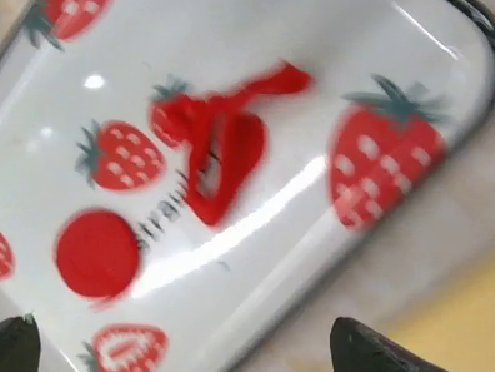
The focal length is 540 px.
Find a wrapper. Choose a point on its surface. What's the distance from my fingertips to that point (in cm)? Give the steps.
Where the fingertips would meet: at (180, 330), depth ≈ 14.9 cm
Wrapper: at (96, 254), depth ≈ 37.3 cm
Ahead = object depth − fingertip depth = 37.3 − 14.9 = 22.4 cm
Right of the fingertips ≈ -6.4 cm
Down from the fingertips ≈ -2.1 cm
Distance = √(ahead² + right² + down²) = √(22.4² + (-6.4)² + (-2.1)²) = 23.4 cm
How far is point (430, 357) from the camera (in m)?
0.31
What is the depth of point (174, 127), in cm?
34.7
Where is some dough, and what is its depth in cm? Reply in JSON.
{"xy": [221, 139], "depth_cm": 32.7}
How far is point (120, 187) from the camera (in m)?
0.37
